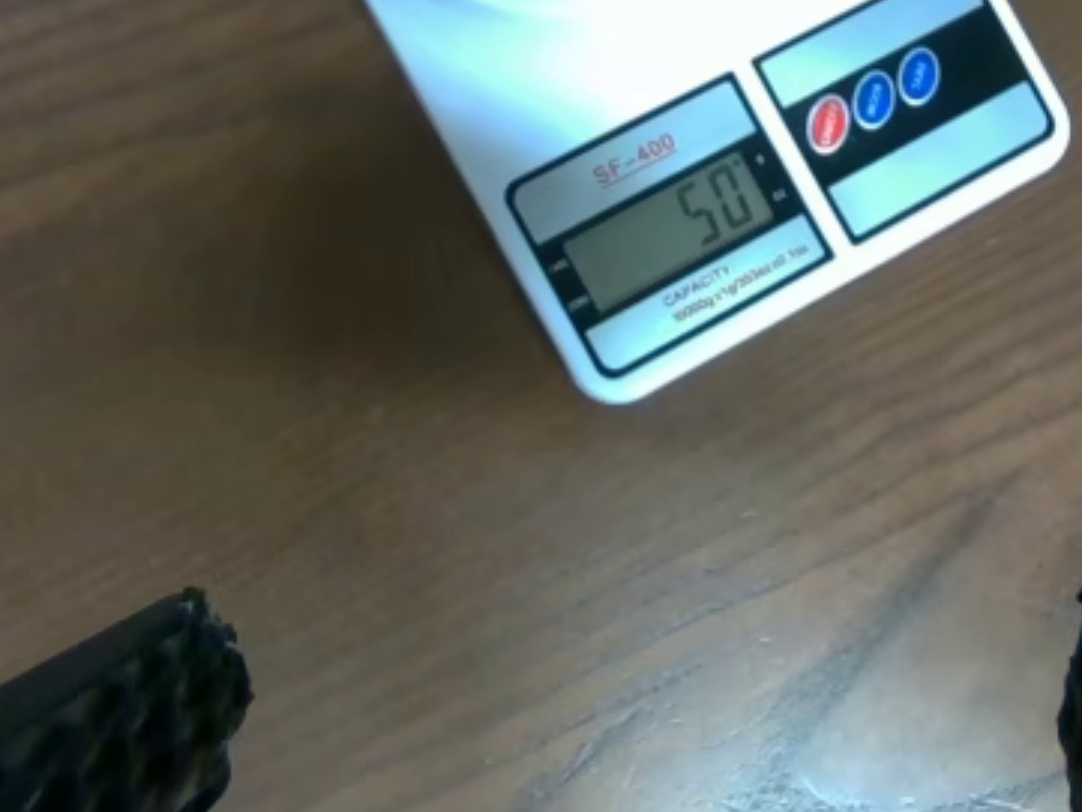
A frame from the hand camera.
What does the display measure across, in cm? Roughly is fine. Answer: Around 2 centimetres.
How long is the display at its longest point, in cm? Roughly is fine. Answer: Around 5 centimetres.
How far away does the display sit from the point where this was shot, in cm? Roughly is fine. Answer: Around 25 centimetres.
